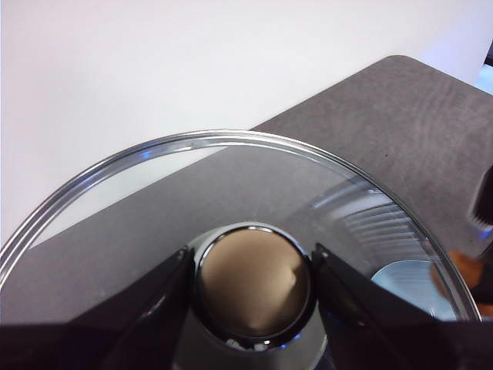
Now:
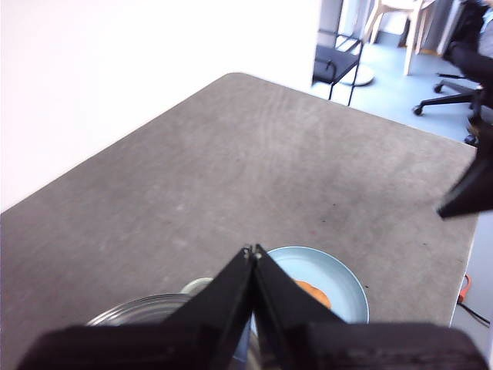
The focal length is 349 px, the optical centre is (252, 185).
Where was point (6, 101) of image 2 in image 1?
[200, 79]
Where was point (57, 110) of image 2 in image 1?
[234, 89]
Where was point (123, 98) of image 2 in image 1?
[287, 79]
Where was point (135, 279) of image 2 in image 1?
hidden
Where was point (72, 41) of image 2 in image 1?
[258, 28]
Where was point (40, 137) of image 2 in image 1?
[218, 110]
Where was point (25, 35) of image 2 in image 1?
[223, 24]
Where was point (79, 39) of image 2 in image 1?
[263, 26]
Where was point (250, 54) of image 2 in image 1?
[419, 34]
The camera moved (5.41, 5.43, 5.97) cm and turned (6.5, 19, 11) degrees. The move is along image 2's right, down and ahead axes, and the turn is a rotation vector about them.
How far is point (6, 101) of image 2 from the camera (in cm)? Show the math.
In image 1: (200, 79)
Lens distortion: small
Corrected for the turn = (200, 79) rotated by (-6.5, -19, -11) degrees = (56, 136)
Shift in x = 56 − 6 = 50 px
Pixels from centre = 56 − 252 = -196 px
Depth = (focal length × move right − pixels from centre × move ahead) ÷ shift = (349 × 5.41 − (-196) × 5.97) ÷ 50 = (1888.09 − (-1170.12)) ÷ 50 = 3058.21 ÷ 50 = 61.2 cm
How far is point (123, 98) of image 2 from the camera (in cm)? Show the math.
In image 1: (287, 79)
Lens distortion: small
Corrected for the turn = (287, 79) rotated by (-6.5, -19, -11) degrees = (153, 125)
Shift in x = 153 − 123 = 30 px
Pixels from centre = 153 − 252 = -99 px
Depth = (focal length × move right − pixels from centre × move ahead) ÷ shift = (349 × 5.41 − (-99) × 5.97) ÷ 30 = (1888.09 − (-591.03)) ÷ 30 = 2479.12 ÷ 30 = 82.6 cm
